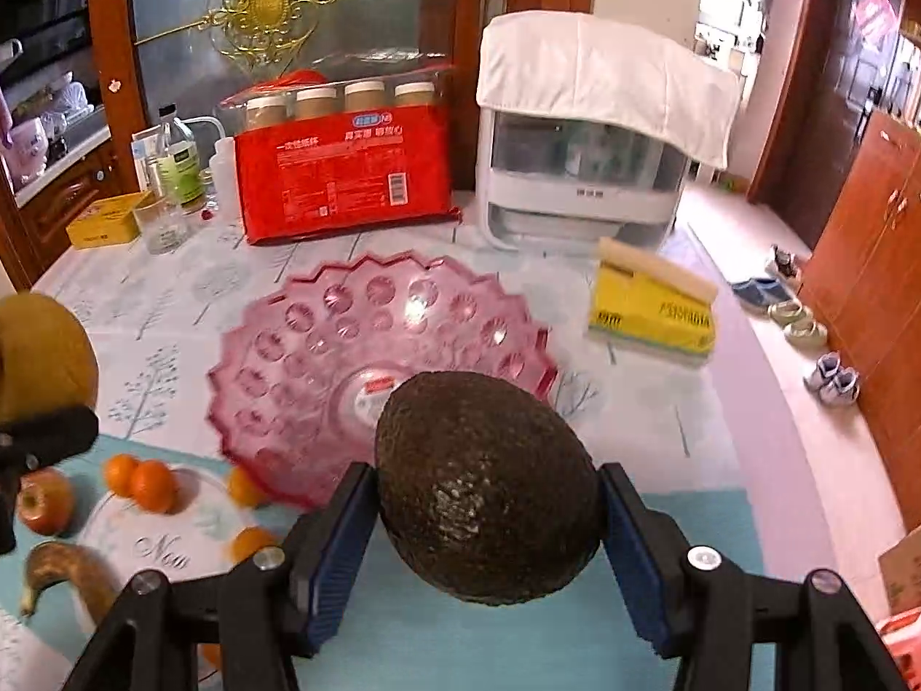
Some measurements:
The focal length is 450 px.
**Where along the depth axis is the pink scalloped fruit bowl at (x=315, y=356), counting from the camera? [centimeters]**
~39.7 centimeters.

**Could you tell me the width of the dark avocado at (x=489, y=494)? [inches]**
~2.0 inches.

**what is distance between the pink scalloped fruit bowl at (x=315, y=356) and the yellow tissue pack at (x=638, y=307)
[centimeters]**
~31.7 centimeters.

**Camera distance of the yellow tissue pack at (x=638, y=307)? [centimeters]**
~42.4 centimeters.

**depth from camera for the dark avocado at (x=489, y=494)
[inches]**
~3.5 inches.

